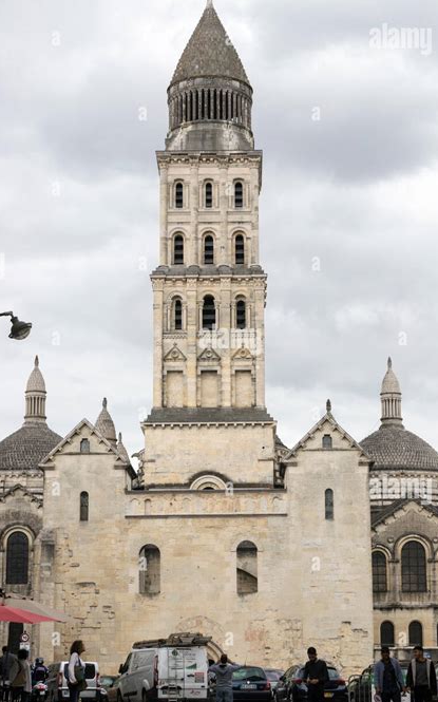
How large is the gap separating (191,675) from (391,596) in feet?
122

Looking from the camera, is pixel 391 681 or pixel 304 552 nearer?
pixel 391 681

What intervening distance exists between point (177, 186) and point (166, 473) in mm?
15363

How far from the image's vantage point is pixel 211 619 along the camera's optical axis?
59.8m

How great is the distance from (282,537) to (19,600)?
30025 mm

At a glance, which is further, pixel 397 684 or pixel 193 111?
pixel 193 111

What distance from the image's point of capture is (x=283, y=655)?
59034mm

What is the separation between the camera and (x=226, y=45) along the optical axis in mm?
68696

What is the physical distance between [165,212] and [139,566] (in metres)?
18.4

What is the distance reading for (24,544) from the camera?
238 ft

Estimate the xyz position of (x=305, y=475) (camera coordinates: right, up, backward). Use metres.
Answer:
(4.14, -5.96, -61.62)

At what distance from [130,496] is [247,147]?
19.6 m

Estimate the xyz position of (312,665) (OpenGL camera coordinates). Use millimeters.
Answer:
(1757, -5884, -24043)

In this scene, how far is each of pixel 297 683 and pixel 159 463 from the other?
97.7 feet

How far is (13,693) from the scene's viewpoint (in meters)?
23.9

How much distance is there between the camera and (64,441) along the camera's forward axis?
6227cm

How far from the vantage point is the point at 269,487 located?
62.1 meters

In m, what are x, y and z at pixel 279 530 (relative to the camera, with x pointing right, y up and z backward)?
(2.84, -8.47, -60.76)

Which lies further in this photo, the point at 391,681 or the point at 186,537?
the point at 186,537

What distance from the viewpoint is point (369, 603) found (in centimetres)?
6002

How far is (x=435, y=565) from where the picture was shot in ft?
233
